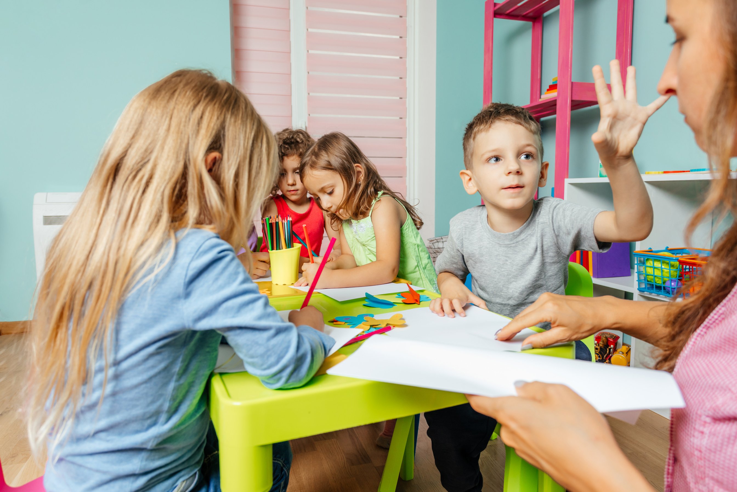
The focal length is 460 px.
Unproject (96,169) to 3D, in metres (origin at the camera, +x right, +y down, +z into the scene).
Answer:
(-0.35, -0.10, 0.59)

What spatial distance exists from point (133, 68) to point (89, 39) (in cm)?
25

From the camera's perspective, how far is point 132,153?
1.90ft

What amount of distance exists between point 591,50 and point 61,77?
286 cm

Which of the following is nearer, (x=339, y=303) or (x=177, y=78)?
(x=177, y=78)

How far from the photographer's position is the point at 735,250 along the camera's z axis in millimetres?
510

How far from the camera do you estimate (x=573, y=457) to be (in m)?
0.39

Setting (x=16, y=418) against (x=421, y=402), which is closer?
(x=421, y=402)

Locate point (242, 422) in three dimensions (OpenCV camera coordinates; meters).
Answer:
(-0.13, 0.18, 0.47)

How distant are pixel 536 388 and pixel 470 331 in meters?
0.27

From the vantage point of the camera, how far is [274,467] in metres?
0.73

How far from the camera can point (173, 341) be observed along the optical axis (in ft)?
1.78

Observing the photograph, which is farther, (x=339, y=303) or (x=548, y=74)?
(x=548, y=74)

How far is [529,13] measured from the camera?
270cm

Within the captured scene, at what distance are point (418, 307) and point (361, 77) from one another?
8.52 feet

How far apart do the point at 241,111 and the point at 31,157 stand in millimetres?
2552

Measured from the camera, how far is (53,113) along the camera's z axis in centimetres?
254

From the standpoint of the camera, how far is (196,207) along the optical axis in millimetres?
568

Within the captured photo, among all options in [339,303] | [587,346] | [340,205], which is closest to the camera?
[339,303]

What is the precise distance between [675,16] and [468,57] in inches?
119

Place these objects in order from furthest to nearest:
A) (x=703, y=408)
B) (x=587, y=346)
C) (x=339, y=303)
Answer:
1. (x=587, y=346)
2. (x=339, y=303)
3. (x=703, y=408)

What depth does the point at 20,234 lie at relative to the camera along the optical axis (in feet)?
8.36

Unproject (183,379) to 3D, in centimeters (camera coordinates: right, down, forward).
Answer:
(-22, 16, 56)
